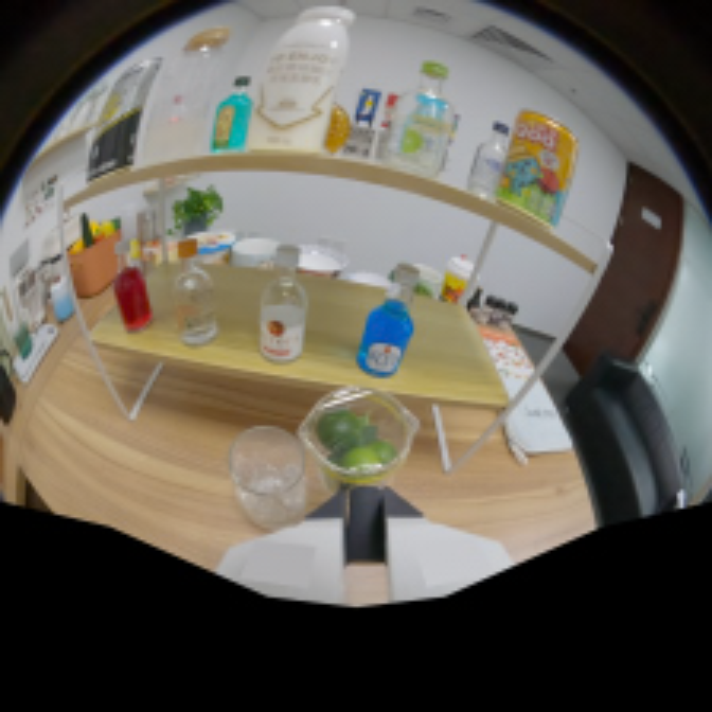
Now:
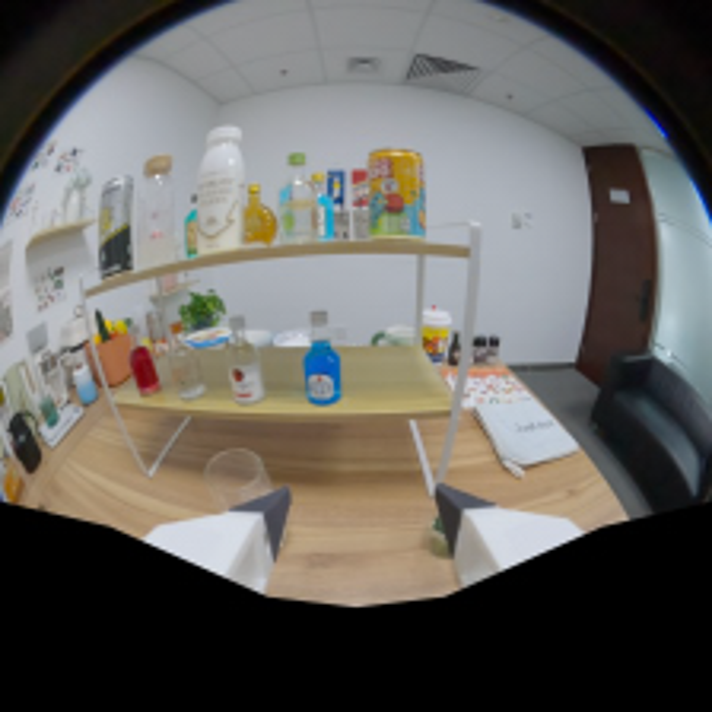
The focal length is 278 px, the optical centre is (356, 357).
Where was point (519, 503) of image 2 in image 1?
[519, 492]
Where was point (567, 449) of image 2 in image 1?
[564, 446]
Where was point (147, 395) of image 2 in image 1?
[136, 332]
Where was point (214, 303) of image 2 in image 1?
[212, 201]
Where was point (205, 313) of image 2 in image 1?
[201, 211]
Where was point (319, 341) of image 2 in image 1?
[394, 301]
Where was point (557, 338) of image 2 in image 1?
[550, 310]
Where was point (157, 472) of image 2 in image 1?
[139, 413]
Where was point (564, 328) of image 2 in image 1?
[559, 304]
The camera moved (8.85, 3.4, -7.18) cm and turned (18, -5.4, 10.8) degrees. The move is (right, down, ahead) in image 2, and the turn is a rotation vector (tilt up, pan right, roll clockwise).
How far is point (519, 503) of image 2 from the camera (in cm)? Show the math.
In image 1: (519, 492)
Lens distortion: too large to triangulate
Estimated depth ≈ 31.5 cm
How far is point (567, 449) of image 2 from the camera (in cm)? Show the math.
In image 1: (564, 446)
Lens distortion: too large to triangulate
Estimated depth ≈ 37.9 cm
